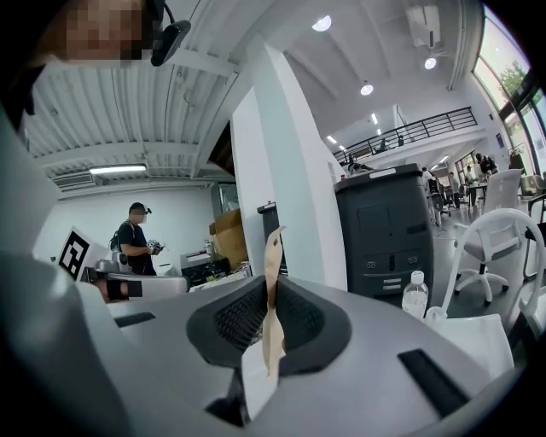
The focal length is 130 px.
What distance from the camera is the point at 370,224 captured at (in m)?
0.58

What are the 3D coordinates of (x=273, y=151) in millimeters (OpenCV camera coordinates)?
(2, -316, 602)

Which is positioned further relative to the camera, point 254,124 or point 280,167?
point 254,124

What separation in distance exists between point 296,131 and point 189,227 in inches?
137.54

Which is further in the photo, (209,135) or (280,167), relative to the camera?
(209,135)

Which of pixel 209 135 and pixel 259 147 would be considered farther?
pixel 209 135

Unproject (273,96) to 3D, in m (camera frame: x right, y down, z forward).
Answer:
(0.002, -0.645, 0.553)

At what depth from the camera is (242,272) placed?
985 mm

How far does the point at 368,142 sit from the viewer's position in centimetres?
444.3

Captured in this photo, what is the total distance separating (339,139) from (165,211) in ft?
23.92

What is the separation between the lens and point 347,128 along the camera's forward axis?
464.2 cm

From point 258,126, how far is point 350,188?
1.58 metres

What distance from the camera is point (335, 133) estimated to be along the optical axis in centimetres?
507.5

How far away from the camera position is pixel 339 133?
4988 millimetres

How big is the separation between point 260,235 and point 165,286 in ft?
4.28

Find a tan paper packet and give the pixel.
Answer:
(273, 252)

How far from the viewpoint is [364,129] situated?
434.1cm

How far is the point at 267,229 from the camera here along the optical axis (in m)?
1.21
